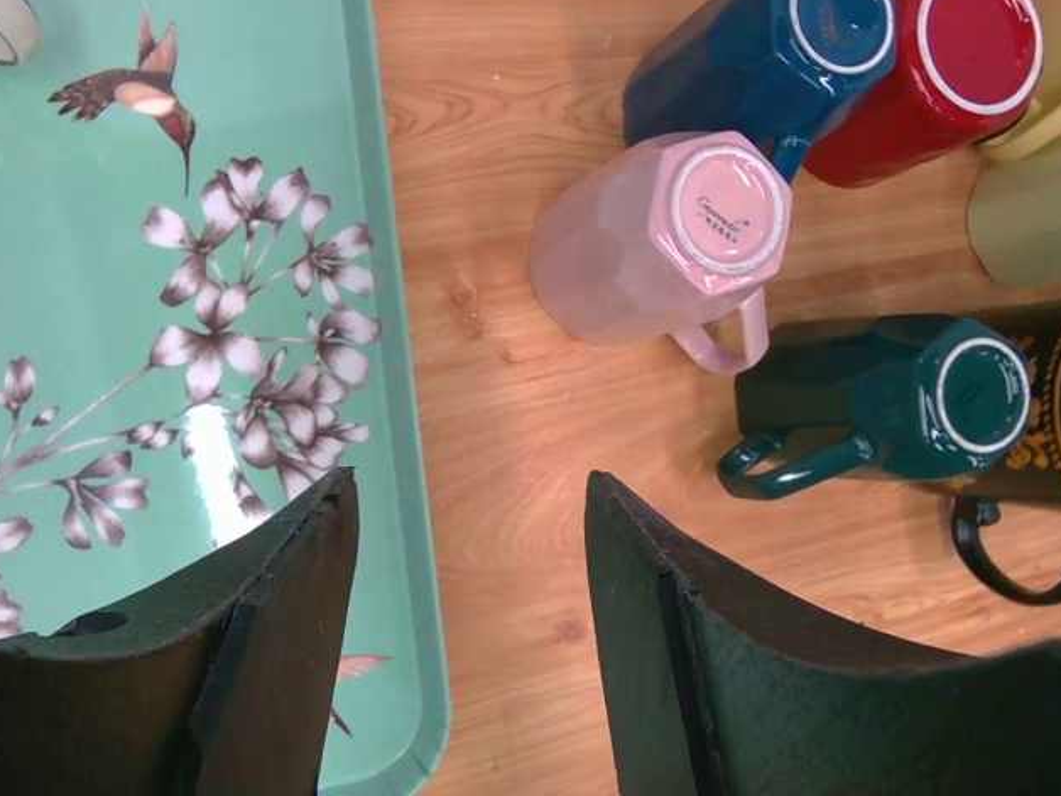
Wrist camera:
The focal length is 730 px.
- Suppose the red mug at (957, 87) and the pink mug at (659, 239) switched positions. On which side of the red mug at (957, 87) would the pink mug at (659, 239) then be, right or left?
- right
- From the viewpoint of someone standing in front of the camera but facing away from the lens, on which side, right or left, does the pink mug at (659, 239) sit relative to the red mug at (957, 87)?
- left
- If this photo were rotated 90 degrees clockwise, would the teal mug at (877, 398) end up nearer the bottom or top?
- bottom
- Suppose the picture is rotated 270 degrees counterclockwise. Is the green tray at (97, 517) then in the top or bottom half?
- top
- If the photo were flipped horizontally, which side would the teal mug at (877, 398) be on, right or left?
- left
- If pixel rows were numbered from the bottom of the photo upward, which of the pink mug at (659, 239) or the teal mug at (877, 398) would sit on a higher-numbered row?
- the pink mug
